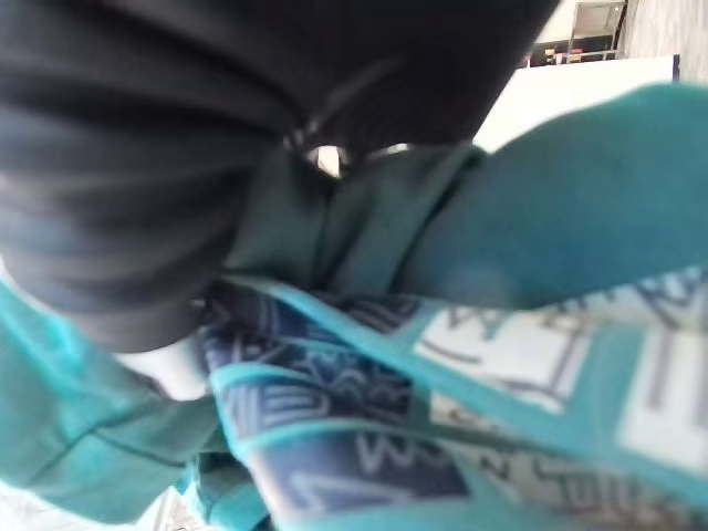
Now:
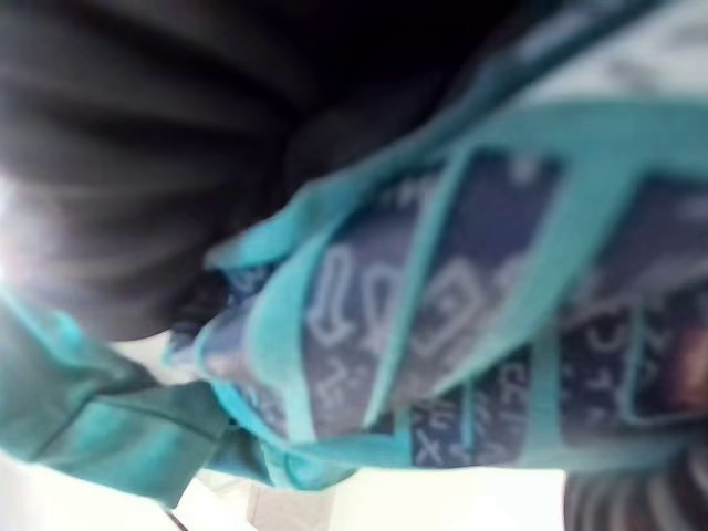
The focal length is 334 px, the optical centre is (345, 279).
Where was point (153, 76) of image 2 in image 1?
on the gripper
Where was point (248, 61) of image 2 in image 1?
on the gripper
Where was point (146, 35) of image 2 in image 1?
on the gripper
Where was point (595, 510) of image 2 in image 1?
out of view
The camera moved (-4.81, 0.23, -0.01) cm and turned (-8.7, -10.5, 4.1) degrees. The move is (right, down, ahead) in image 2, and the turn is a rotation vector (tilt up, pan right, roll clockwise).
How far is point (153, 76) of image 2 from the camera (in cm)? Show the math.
Same point in image 1: it moves with the camera, so can't triangulate
Depth ~ 4.5 cm
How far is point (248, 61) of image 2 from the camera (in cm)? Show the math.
Same point in image 1: it moves with the camera, so can't triangulate
Depth ~ 4.8 cm
